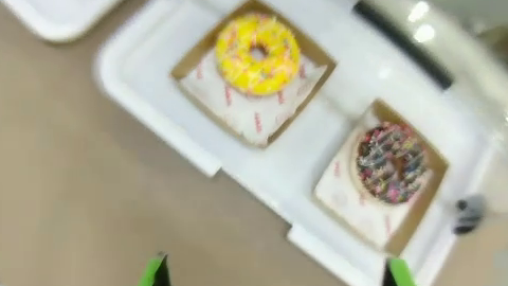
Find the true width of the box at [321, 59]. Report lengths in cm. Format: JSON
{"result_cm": 13.5}
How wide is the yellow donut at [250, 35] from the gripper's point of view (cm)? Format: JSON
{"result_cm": 9.4}
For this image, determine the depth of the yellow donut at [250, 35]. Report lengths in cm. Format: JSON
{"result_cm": 40.8}
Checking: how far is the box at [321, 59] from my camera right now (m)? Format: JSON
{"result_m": 0.436}
